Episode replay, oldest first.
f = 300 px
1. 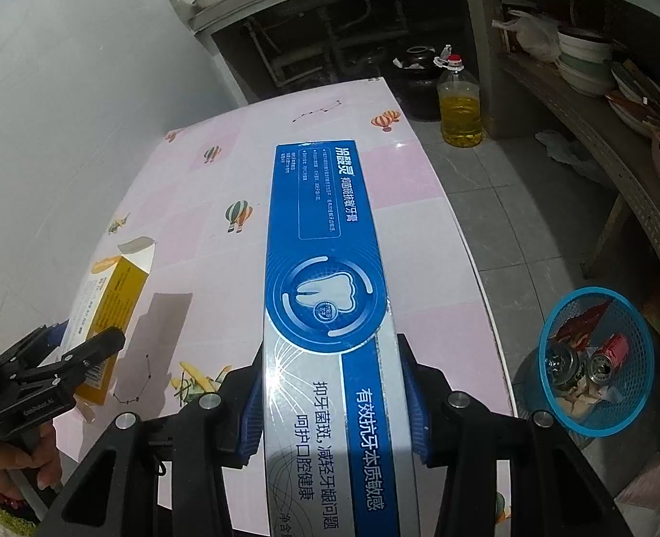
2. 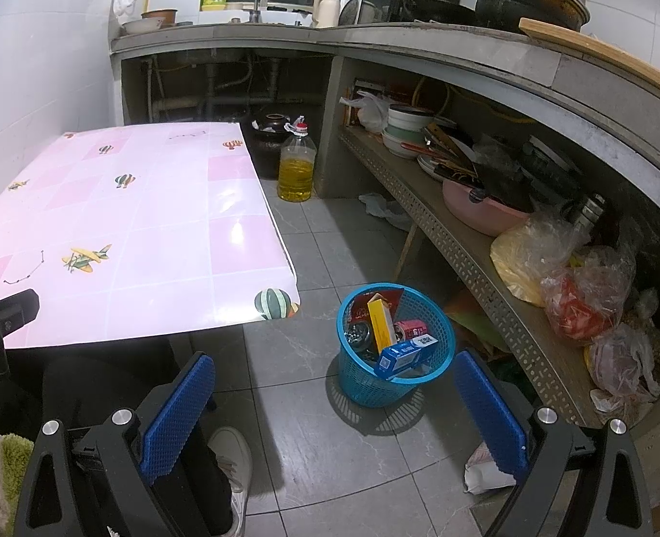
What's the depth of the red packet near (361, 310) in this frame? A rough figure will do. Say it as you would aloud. sixty-five centimetres
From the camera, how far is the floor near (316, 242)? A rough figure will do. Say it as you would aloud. one hundred thirteen centimetres
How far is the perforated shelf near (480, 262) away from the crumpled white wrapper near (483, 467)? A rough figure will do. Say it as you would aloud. forty-six centimetres
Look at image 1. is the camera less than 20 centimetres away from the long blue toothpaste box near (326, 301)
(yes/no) yes
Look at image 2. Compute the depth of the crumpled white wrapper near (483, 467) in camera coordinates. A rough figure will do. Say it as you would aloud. forty-eight centimetres
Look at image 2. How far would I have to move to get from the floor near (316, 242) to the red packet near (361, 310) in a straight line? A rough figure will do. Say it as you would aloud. fifty-three centimetres
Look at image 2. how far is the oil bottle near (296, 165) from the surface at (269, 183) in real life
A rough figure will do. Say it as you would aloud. twenty-four centimetres
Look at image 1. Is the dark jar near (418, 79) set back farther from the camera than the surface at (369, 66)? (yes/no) no
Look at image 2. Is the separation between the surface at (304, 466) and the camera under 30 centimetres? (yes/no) no
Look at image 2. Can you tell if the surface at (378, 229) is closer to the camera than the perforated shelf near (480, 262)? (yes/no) no
